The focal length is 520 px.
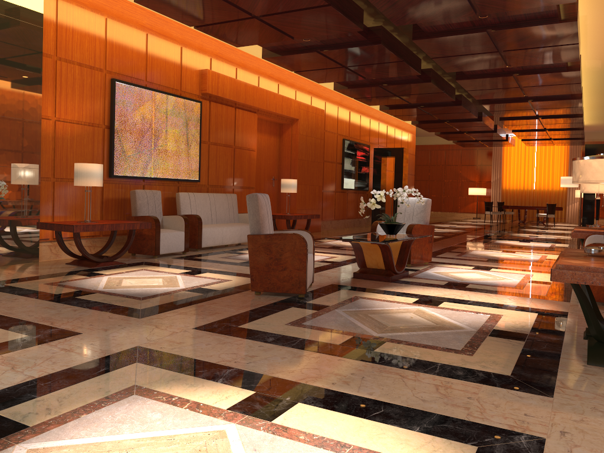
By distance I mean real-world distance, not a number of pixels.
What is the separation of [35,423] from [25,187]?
5090 millimetres

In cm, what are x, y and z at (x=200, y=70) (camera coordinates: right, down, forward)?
(-182, -243, 942)

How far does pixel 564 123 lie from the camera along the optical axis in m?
15.5

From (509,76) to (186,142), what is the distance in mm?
6089

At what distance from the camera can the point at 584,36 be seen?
10150mm

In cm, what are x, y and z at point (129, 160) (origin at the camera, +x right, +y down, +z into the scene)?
(-263, -69, 796)

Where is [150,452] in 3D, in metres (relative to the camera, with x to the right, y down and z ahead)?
(-0.56, 0.91, 1.93)

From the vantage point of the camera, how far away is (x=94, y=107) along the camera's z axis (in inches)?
292

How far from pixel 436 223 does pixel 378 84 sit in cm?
1022

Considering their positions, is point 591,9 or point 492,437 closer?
point 492,437

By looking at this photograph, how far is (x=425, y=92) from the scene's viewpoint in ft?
37.9

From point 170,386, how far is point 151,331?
105 centimetres

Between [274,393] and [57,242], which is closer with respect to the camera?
[274,393]

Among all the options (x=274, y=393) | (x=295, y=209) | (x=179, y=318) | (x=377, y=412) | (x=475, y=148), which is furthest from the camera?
(x=475, y=148)

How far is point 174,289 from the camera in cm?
509

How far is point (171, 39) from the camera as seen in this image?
345 inches

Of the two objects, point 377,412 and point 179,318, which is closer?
point 377,412

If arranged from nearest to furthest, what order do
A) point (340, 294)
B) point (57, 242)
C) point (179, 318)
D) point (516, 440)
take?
point (516, 440)
point (179, 318)
point (340, 294)
point (57, 242)

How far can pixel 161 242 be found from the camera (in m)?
7.43

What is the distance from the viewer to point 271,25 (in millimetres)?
7281

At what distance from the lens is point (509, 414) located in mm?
2357

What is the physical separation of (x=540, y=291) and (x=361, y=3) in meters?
5.50

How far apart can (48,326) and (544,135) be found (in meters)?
18.3
